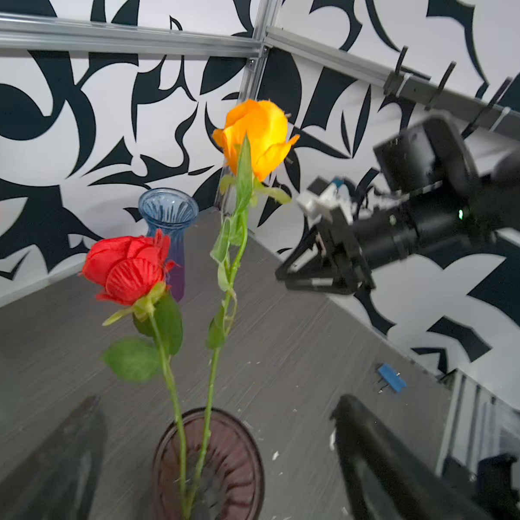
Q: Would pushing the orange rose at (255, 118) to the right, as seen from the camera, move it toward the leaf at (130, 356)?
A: no
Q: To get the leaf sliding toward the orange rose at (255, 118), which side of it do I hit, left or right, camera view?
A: left
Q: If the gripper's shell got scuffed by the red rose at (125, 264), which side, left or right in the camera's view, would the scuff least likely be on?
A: right
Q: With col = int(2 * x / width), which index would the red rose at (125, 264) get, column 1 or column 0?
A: column 0
